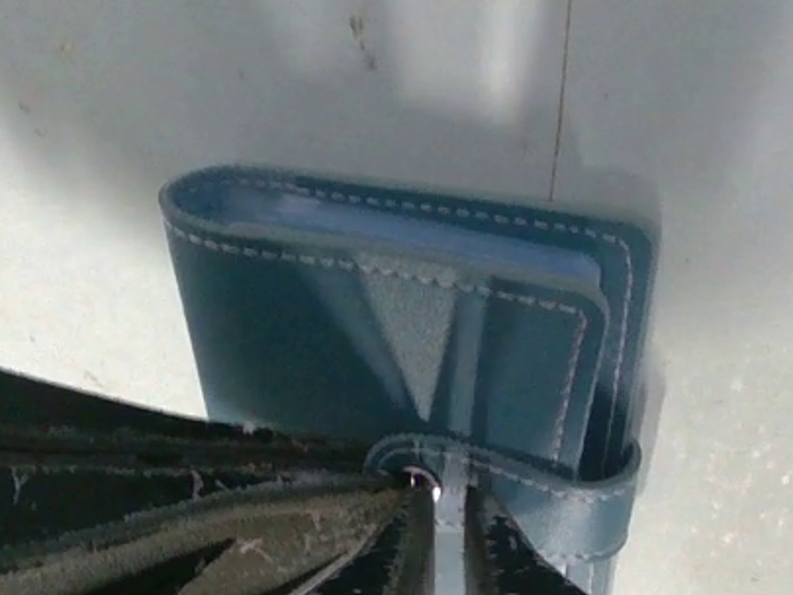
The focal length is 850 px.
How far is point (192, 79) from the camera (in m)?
0.133
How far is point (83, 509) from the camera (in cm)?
10.2
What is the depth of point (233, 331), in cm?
14.3
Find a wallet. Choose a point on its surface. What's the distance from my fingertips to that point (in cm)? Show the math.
Where the fingertips would meet: at (446, 506), depth ≈ 14.9 cm
Wallet: at (416, 318), depth ≈ 12.7 cm
Forward = object depth − fingertip depth = 12.7 − 14.9 = -2.2 cm
Right of the fingertips ≈ -0.5 cm
Down from the fingertips ≈ -3.1 cm
Distance = √(forward² + right² + down²) = √((-2.2)² + (-0.5)² + (-3.1)²) = 3.8 cm
